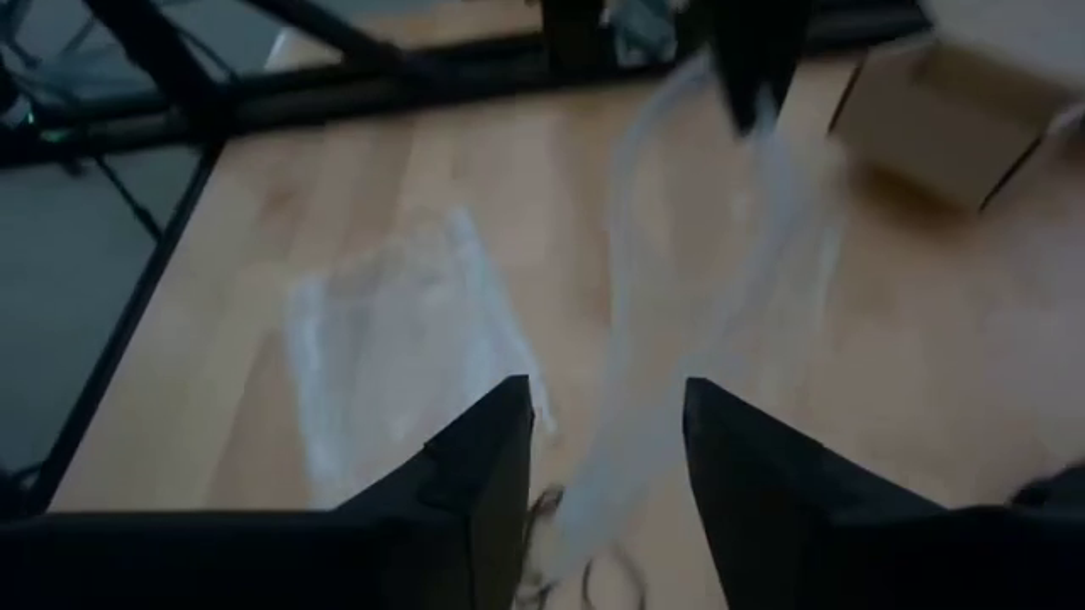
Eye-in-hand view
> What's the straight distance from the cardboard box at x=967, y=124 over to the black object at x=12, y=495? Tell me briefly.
62.7 centimetres or so.
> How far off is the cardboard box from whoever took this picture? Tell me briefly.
Approximately 30.0 centimetres.
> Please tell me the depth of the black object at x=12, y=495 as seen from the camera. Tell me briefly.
Roughly 35.8 centimetres.
